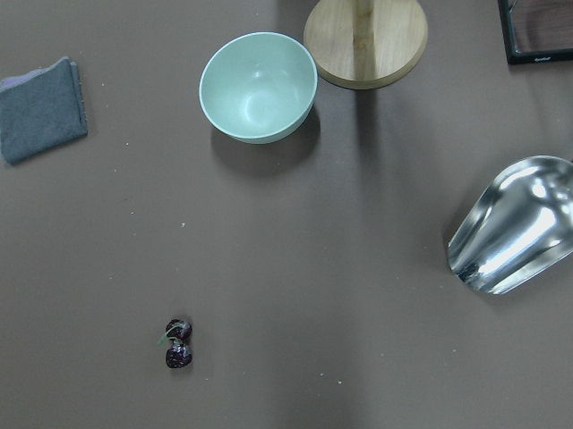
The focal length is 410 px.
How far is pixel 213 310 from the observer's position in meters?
0.459

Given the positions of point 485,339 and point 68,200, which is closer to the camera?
point 485,339

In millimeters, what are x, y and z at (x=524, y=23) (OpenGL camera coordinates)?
(275, 221, -479)

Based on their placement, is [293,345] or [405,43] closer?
[293,345]

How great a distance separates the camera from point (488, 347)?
0.404m

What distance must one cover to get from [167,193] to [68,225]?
0.134 meters

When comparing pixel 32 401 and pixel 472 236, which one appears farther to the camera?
pixel 32 401

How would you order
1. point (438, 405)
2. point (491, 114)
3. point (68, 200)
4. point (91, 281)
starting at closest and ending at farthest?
point (438, 405)
point (491, 114)
point (91, 281)
point (68, 200)

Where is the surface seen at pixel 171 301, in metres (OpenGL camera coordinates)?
(-0.132, -0.101, -0.470)

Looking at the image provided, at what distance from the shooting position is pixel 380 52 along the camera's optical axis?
494mm

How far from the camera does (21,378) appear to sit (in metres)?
0.477

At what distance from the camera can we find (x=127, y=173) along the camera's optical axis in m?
0.523

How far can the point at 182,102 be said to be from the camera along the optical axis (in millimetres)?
536

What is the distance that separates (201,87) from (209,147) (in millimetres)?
75

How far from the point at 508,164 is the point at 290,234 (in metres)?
0.248

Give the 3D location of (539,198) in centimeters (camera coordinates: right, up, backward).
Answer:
(24.6, 1.4, -40.4)

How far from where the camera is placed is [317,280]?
449mm

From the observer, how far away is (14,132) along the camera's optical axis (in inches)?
21.87

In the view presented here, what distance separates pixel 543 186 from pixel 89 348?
0.515 metres

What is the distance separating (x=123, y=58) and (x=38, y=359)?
1.314 ft

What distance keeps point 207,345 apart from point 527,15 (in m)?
0.526

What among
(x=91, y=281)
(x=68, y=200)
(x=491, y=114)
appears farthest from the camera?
(x=68, y=200)

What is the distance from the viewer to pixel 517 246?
0.401 m
